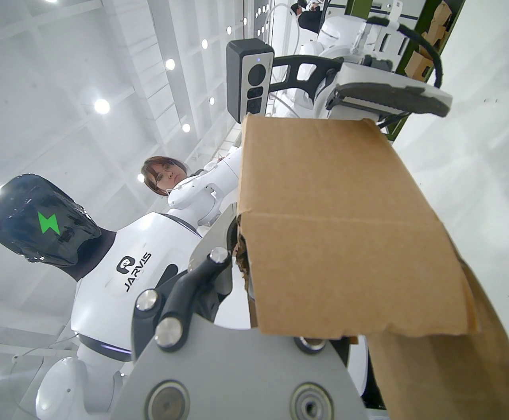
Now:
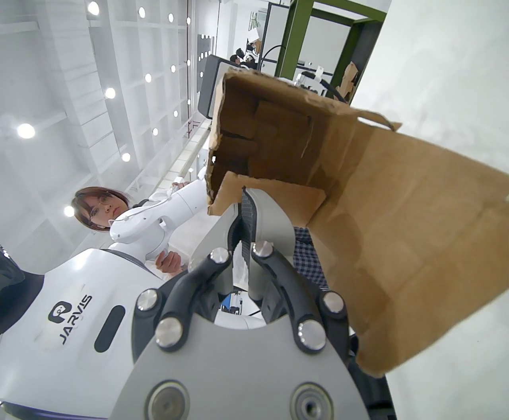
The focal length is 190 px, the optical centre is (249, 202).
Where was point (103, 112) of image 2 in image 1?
[165, 84]
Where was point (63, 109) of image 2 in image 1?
[131, 84]
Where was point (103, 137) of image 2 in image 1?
[166, 109]
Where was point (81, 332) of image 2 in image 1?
[141, 283]
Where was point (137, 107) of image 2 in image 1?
[195, 77]
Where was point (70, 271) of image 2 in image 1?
[136, 230]
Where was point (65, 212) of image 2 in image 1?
[139, 178]
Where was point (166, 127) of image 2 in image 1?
[222, 95]
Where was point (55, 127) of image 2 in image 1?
[127, 101]
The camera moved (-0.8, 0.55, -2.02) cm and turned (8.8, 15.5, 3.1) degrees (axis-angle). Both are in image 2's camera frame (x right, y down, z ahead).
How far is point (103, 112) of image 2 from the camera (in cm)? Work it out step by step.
Same point in image 1: (165, 84)
Lens distortion: too large to triangulate
Depth by eye ≈ 395.2 cm
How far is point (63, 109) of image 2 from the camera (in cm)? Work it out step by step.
Same point in image 1: (131, 84)
Lens distortion: too large to triangulate
Depth by eye ≈ 336.6 cm
